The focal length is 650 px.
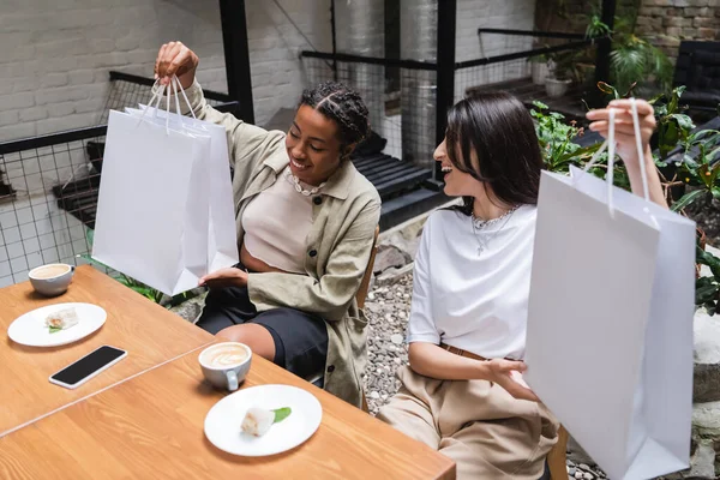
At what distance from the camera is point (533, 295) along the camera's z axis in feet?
3.03

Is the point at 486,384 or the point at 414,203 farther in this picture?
the point at 414,203

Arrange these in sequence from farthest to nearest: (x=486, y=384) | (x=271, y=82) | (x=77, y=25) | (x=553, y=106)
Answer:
1. (x=553, y=106)
2. (x=271, y=82)
3. (x=77, y=25)
4. (x=486, y=384)

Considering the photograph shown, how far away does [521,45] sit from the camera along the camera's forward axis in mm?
6188

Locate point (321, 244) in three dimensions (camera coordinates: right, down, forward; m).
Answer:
(-0.10, 0.01, 1.62)

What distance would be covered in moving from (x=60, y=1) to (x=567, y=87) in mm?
4271

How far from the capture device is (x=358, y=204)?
1.60 metres

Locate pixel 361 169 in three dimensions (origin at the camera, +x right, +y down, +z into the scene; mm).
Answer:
(11, -421, 3885)

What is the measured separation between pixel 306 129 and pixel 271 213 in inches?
10.6

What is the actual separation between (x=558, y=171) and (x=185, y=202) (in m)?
1.34

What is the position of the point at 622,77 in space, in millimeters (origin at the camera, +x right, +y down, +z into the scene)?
(2166, -1343, 5355)

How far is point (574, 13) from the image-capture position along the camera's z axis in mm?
6414

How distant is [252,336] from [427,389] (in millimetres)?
426

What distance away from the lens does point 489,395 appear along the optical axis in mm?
1267

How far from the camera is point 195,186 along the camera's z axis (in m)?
1.31

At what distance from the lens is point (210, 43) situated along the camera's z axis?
4160 millimetres

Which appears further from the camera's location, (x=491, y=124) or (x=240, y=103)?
(x=240, y=103)

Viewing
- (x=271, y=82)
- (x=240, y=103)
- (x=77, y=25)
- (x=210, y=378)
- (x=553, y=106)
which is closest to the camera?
(x=210, y=378)

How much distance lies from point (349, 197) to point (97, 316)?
640mm

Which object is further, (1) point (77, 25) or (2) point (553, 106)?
(2) point (553, 106)

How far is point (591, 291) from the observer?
2.65ft

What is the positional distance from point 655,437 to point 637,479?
57mm

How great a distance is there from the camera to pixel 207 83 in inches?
165
